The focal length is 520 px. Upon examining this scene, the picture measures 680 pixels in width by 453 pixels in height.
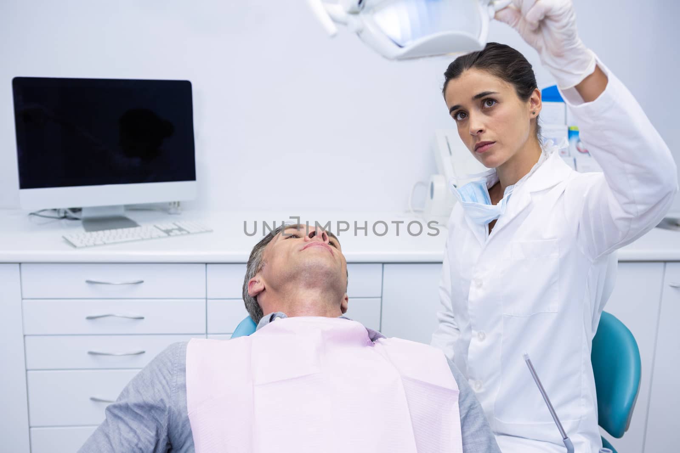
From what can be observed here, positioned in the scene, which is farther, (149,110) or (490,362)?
(149,110)

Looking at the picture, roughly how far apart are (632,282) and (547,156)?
3.08 feet

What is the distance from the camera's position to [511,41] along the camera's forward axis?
2.32 meters

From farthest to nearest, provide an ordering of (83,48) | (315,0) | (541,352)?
(83,48) → (541,352) → (315,0)

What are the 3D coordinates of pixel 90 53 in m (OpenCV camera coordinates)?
(-1.01, -0.70, 2.12)

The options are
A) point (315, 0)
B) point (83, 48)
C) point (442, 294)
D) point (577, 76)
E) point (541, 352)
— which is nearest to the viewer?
point (315, 0)

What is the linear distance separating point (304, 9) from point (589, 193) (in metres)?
1.57

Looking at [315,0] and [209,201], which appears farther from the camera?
[209,201]

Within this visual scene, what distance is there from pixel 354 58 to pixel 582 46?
62.9 inches

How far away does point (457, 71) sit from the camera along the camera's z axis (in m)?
1.23

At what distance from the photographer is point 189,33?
7.12 feet

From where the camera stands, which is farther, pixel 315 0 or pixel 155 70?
pixel 155 70

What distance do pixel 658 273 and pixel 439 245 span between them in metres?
0.81

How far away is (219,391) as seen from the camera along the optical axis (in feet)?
3.23

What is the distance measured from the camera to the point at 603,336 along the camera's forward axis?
1299 mm

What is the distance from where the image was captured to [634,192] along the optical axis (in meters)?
0.89

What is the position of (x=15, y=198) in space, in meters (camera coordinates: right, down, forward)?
(-1.36, -0.12, 2.20)

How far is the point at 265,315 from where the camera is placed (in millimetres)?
1340

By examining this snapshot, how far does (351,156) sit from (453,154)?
454 mm

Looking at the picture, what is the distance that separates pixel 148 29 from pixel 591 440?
6.88 feet

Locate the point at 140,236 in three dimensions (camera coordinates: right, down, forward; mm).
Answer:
(-691, 34, 1818)

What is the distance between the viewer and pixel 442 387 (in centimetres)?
106

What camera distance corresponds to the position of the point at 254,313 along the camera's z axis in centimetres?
139
